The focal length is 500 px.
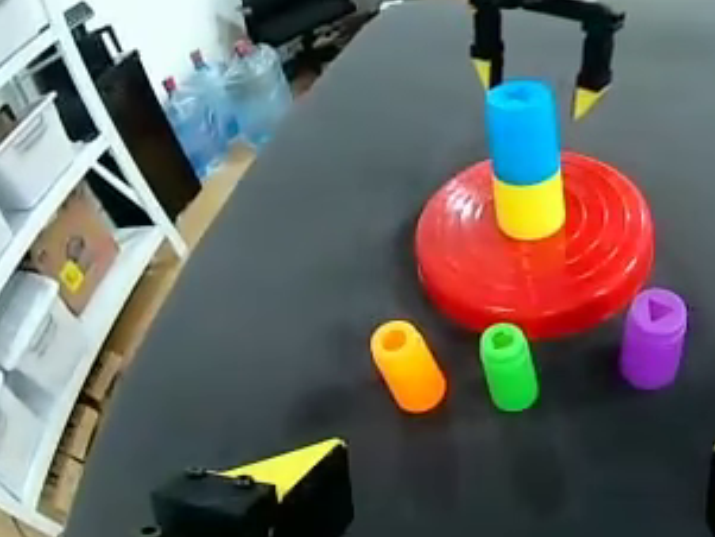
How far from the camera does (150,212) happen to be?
1.735 m

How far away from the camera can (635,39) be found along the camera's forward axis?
1.770ft

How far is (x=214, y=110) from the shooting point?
2.284m

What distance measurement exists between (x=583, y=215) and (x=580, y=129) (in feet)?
0.509

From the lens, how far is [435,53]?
0.656 m

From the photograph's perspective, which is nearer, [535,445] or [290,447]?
[535,445]

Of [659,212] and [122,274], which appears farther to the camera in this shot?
[122,274]

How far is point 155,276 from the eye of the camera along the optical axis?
1.885 m

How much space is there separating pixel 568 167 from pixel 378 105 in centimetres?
28.8

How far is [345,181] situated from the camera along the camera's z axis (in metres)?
0.487

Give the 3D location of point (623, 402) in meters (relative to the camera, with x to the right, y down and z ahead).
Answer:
(0.145, 0.078, 0.244)

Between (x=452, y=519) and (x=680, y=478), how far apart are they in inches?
4.87

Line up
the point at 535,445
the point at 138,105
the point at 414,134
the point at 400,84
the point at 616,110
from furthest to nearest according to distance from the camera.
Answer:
the point at 138,105 > the point at 400,84 > the point at 414,134 > the point at 616,110 > the point at 535,445

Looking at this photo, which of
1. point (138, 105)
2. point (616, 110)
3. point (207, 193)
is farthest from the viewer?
point (207, 193)

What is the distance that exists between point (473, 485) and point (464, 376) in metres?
0.071

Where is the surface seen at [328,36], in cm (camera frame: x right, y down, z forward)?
(-26.1, -142.3, 292.6)

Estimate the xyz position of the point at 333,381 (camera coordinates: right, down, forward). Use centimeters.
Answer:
(-1.8, 7.4, 33.0)

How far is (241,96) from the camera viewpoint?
217.1 cm

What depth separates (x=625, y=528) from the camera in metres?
0.199

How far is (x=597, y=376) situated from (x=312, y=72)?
2.707m

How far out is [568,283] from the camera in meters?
0.289

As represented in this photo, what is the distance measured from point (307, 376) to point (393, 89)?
1.331 feet

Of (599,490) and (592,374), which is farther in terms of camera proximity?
(592,374)
